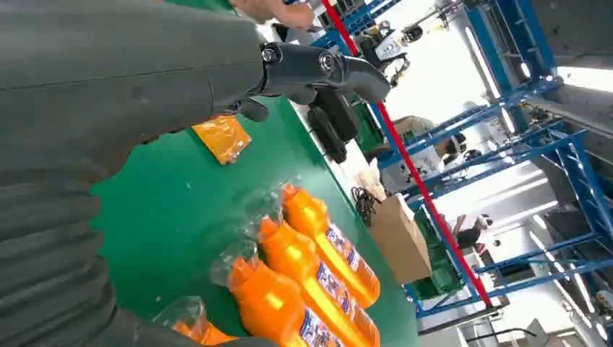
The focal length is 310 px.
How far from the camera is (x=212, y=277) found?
323 millimetres

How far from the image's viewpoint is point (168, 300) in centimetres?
28.0

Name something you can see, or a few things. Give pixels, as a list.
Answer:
- bottle caps (238, 264)
